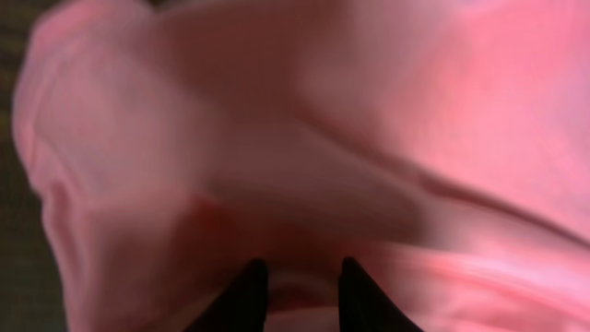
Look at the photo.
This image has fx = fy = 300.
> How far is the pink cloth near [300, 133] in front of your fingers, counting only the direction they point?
2.1 cm
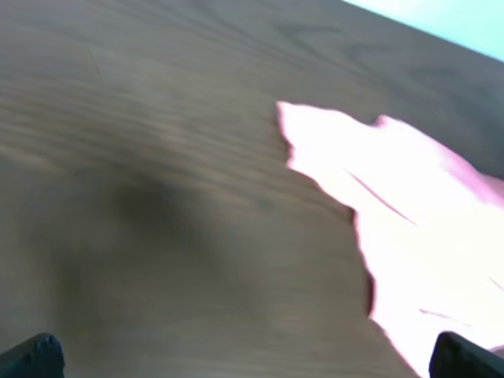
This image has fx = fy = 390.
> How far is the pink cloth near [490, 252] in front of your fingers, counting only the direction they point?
30.7 cm
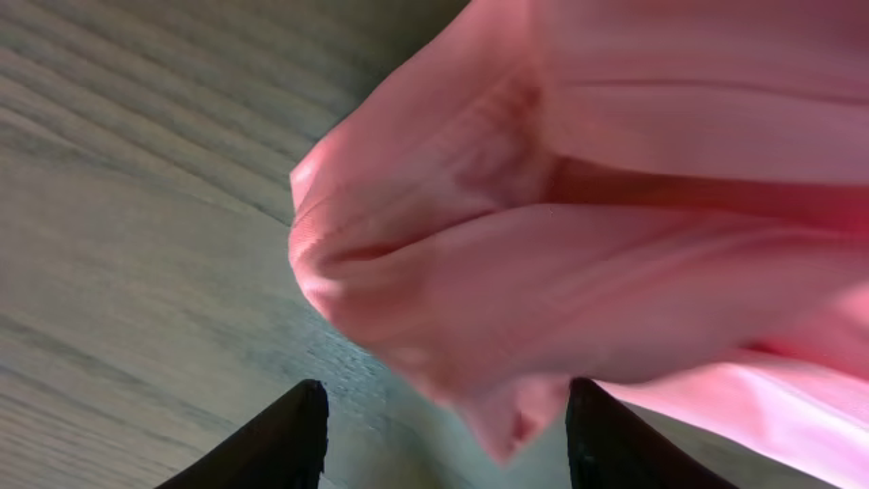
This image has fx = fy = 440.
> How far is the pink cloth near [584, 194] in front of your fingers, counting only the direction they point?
1.8 cm
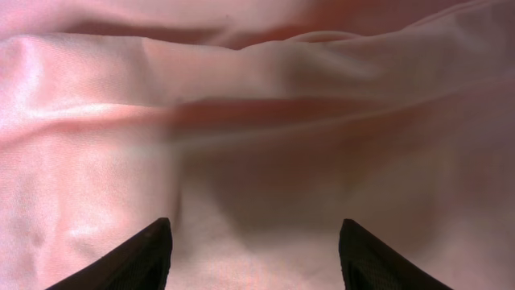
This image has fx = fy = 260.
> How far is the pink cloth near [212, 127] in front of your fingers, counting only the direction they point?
2.9 cm
